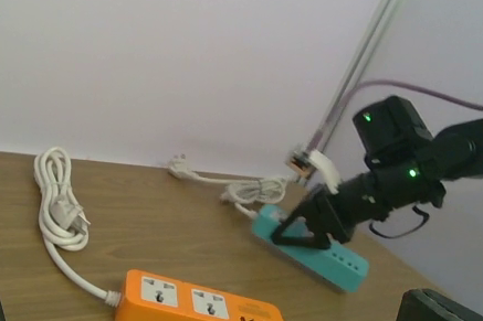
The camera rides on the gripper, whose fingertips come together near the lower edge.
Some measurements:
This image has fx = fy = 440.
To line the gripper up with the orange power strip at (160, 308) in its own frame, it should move 3 centimeters to the left and 20 centimeters down.
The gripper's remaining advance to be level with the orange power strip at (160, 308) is 21 centimeters.
